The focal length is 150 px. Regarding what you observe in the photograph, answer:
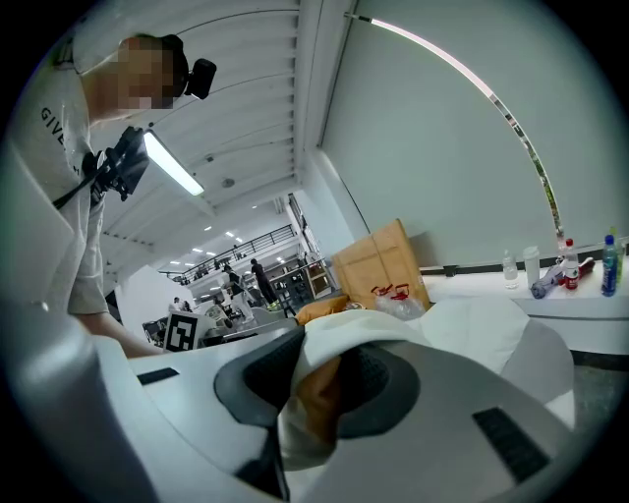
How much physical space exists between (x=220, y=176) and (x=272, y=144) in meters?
1.052

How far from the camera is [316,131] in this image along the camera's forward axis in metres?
1.802

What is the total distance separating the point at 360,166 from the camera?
1.531m

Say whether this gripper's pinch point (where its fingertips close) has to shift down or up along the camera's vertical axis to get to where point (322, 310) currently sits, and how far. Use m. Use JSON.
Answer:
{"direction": "down", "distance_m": 0.388}

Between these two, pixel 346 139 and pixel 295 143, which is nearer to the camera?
pixel 346 139

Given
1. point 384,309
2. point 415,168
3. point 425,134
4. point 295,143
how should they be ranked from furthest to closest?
point 295,143 > point 384,309 > point 415,168 > point 425,134

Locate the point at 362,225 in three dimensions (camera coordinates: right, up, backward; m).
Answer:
(0.636, 0.399, -2.003)

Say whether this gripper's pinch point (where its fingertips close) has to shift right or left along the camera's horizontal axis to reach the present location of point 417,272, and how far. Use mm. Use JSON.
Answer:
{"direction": "right", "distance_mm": 798}

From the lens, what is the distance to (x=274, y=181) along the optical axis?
3.055 metres

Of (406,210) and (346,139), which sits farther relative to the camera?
(346,139)

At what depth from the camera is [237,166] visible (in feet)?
7.000

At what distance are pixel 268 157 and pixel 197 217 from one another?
2118 millimetres

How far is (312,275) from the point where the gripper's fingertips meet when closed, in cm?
323.7

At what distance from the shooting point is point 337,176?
2.073 m

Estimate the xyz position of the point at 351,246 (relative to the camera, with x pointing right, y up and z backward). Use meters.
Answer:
(0.483, 0.109, -2.036)

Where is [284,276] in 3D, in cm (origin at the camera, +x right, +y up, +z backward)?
(-77.9, -54.8, -347.9)

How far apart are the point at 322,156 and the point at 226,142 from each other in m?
1.469

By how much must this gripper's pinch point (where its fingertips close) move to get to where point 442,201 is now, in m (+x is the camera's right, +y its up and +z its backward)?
(0.920, 0.431, -0.741)

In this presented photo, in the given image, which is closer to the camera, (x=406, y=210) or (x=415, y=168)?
(x=415, y=168)

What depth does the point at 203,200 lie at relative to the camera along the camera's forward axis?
238.1cm

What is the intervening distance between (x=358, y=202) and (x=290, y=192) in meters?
1.897

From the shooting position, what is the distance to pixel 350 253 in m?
2.151

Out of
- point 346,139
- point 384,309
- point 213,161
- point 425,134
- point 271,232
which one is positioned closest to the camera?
point 425,134

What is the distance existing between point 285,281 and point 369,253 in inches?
96.60

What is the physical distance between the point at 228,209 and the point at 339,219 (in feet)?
7.994

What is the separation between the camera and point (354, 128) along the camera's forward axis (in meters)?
1.283

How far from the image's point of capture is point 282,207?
475.3 centimetres
